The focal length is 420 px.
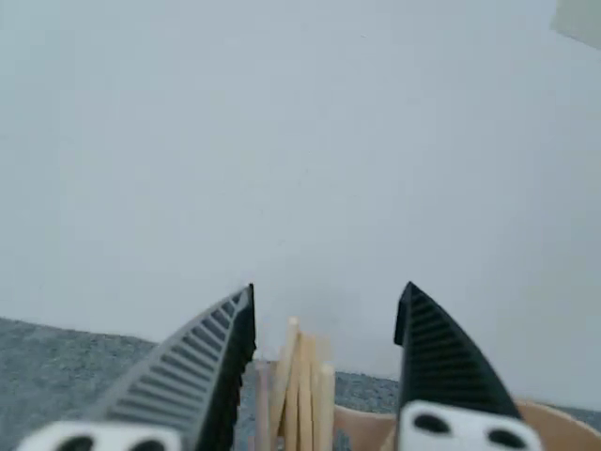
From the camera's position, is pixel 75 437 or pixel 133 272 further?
pixel 133 272

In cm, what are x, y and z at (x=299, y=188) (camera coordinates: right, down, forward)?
(0.0, -3.5, 38.0)

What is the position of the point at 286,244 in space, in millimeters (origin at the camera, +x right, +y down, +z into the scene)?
(-12, 17, 405)

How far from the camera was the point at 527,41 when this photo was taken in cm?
32.9

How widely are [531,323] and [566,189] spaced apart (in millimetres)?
152

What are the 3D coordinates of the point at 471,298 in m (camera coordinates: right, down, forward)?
(0.176, 0.073, 0.436)

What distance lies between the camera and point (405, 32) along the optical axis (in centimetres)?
32.8

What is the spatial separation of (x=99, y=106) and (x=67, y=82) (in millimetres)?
28

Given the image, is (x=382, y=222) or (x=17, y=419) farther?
(x=382, y=222)

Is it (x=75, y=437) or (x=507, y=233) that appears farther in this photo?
(x=507, y=233)

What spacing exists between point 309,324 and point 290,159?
0.589 feet

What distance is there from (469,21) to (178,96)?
232 millimetres

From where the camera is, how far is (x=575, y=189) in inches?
15.09

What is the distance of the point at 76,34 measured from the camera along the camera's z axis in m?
0.32

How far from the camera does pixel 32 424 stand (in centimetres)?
30.4

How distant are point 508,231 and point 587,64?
0.499ft

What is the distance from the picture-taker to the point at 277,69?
0.34 m

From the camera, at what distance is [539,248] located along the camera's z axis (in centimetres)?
41.0

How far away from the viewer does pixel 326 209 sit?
391 mm

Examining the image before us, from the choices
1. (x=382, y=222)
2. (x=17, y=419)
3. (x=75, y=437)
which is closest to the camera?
(x=75, y=437)

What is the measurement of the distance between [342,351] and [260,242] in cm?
15.6

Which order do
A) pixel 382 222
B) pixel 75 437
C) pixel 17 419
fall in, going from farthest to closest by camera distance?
pixel 382 222 → pixel 17 419 → pixel 75 437

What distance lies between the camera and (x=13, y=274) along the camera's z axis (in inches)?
15.81
